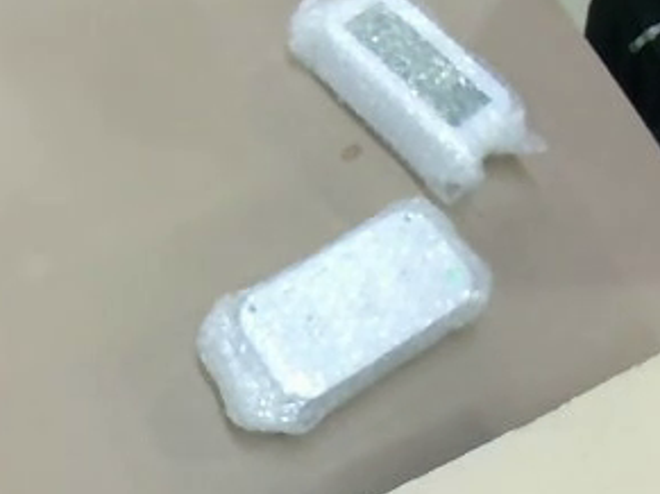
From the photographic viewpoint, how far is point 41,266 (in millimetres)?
498

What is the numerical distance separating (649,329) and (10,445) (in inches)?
16.84

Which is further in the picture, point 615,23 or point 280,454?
point 615,23

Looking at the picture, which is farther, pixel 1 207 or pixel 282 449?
pixel 1 207

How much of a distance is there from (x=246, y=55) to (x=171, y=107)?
0.072 metres

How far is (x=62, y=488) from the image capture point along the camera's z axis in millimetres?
442

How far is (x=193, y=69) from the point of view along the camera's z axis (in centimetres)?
58.0

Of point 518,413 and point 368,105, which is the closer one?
point 518,413

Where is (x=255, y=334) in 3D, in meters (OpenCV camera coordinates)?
(-0.041, 0.047, 0.446)

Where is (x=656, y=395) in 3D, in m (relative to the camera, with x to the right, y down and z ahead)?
(0.165, 0.072, 0.388)

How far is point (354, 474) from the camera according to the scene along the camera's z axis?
1.549 ft

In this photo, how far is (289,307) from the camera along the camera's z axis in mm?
455

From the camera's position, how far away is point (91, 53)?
1.883 ft

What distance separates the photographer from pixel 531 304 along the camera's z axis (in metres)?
0.539

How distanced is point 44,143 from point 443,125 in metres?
0.267

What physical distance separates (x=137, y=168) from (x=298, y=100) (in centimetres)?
12.5

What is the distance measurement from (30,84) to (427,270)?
0.309 m

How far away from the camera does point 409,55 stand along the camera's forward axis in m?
0.551

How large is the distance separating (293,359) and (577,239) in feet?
0.792

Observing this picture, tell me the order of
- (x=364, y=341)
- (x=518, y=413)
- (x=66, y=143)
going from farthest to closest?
(x=66, y=143) → (x=518, y=413) → (x=364, y=341)

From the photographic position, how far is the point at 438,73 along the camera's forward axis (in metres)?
0.548

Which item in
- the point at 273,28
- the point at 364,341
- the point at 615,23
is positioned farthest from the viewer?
the point at 615,23

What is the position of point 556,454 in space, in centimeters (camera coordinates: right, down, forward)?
(10.7, 9.5, 36.6)
